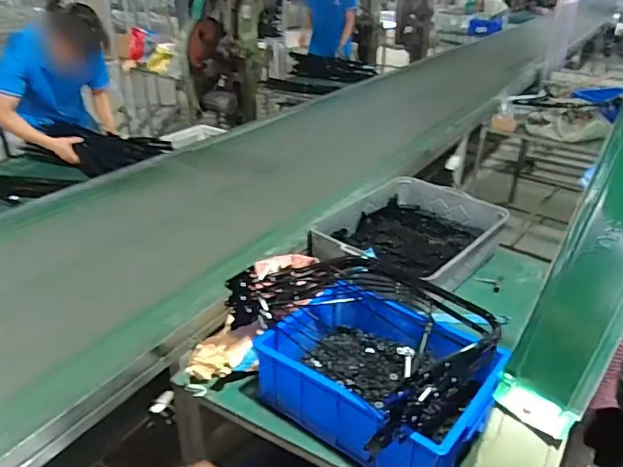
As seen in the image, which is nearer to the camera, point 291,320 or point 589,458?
point 589,458

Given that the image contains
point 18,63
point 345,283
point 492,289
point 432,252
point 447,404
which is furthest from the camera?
point 18,63

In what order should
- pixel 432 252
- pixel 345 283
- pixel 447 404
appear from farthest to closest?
1. pixel 432 252
2. pixel 345 283
3. pixel 447 404

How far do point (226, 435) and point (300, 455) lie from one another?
112.2 centimetres

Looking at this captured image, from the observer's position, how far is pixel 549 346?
1.785 feet

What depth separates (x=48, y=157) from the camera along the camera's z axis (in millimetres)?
2224

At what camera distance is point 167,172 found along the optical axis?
6.613ft

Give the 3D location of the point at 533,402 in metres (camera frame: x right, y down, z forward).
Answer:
(0.244, 0.186, 0.553)

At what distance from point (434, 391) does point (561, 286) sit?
14.29 inches

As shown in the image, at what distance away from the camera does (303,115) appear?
273.5 centimetres

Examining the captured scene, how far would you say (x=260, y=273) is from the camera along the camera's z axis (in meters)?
1.039

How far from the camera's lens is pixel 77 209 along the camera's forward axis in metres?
1.788

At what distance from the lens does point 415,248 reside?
5.354ft

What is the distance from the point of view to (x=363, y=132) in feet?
9.090

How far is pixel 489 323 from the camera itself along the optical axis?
1026 millimetres

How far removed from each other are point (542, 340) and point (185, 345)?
2.606 feet

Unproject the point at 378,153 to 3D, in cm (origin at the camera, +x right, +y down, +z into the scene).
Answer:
(33.6, -40.6, 254.5)

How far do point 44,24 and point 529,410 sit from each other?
2329 millimetres

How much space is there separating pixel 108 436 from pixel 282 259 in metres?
0.564

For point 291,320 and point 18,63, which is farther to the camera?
point 18,63

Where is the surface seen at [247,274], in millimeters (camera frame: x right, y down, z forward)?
(-131, 84, 1027)

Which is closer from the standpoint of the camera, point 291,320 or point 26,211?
point 291,320

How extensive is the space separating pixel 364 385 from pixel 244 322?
28.5cm
